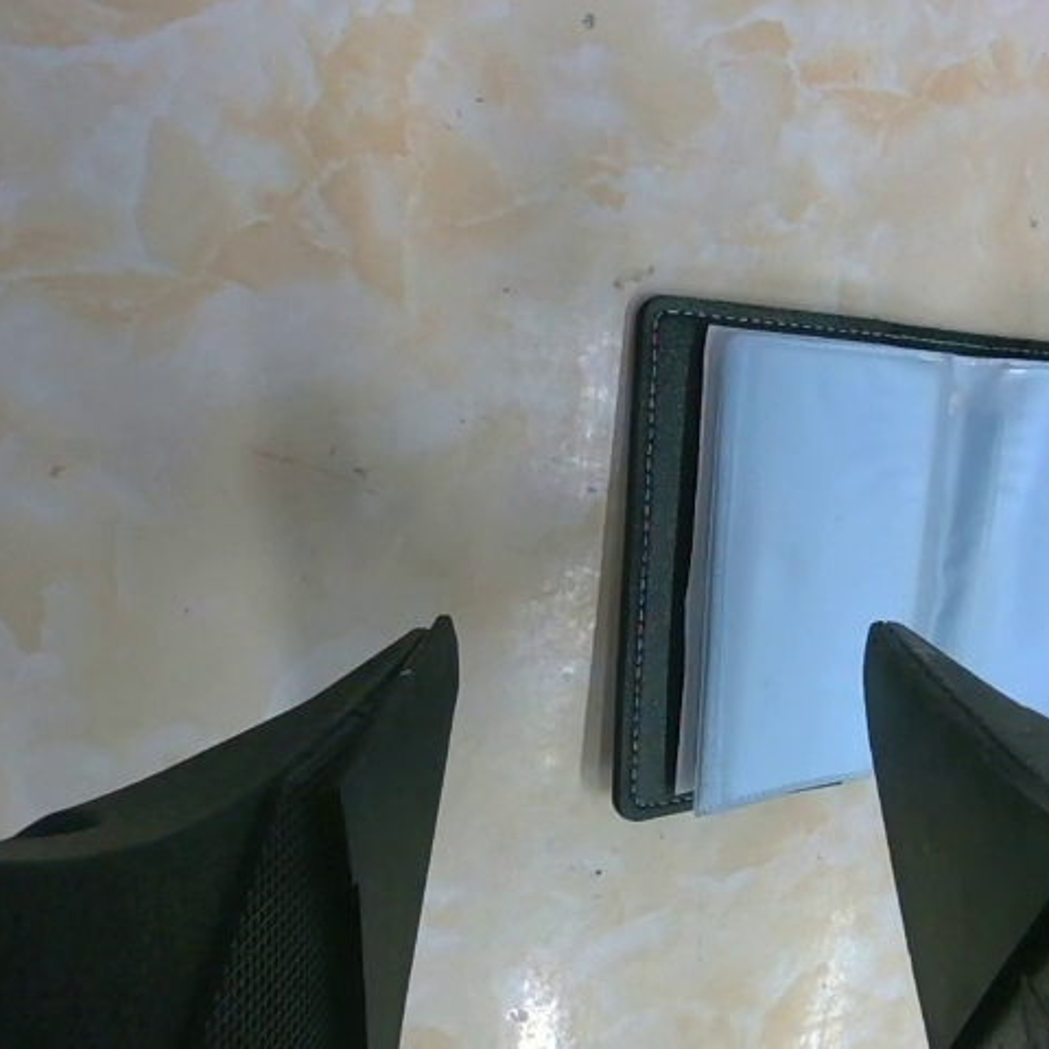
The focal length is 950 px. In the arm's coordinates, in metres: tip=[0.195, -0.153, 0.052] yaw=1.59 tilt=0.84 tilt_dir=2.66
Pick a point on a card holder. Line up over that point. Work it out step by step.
Card holder: at (890, 470)
Where the gripper would land: (561, 594)
Error right in the image ≈ 0.071 m
Error up in the image ≈ 0.023 m
Image right, in the arm's axes = (cos(yaw), sin(yaw)) = (cos(1.59), sin(1.59)) = (-0.019, 1.000)
Image up, in the arm's axes = (-sin(yaw), cos(yaw)) = (-1.000, -0.019)
Move = error right × image right + error up × image up = 0.071 × (-0.019, 1.000) + 0.023 × (-1.000, -0.019) = (-0.024, 0.071) m
Goal = tip + move = (0.195, -0.153) + (-0.024, 0.071) = (0.171, -0.082) m
Distance to move = √((-0.024)² + 0.071²) = 0.075 m
Lined up before the move (within 0.02 m)? 0.075 ≥ 0.02, so no
